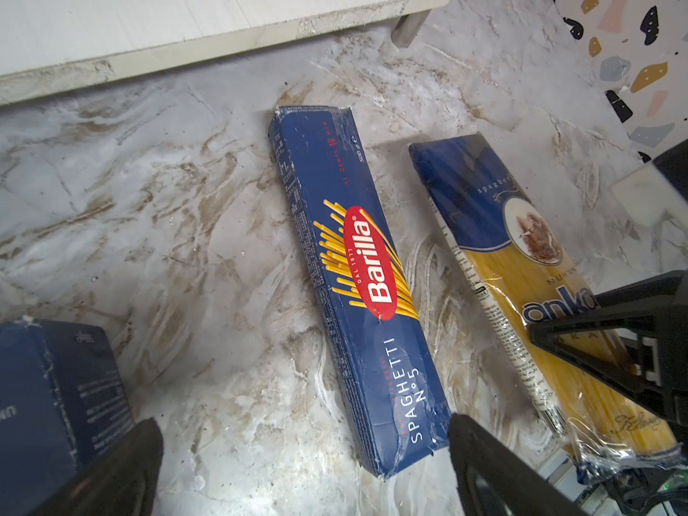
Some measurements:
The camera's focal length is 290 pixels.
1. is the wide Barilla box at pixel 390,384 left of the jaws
No.
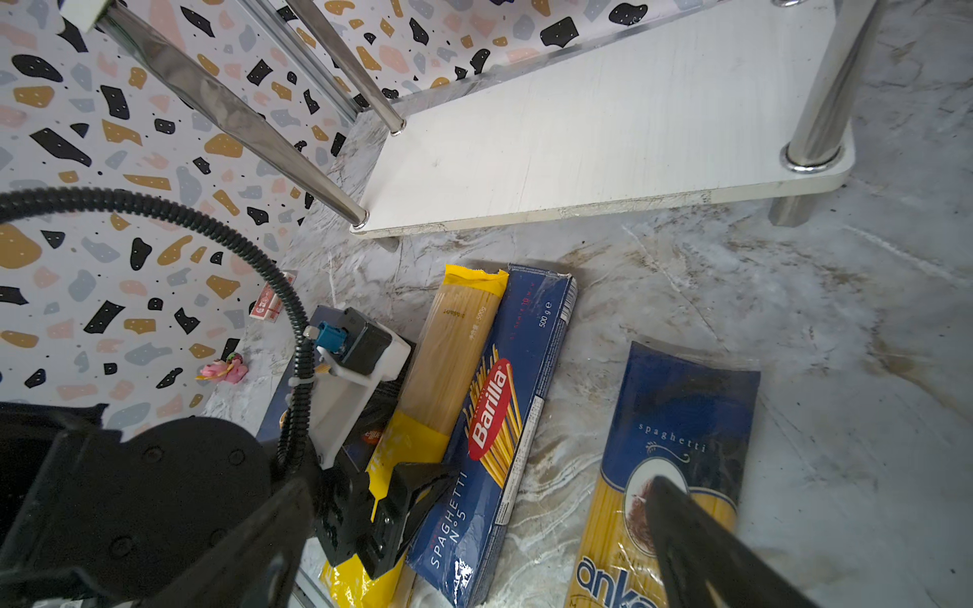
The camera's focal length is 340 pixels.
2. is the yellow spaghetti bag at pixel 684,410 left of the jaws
No.
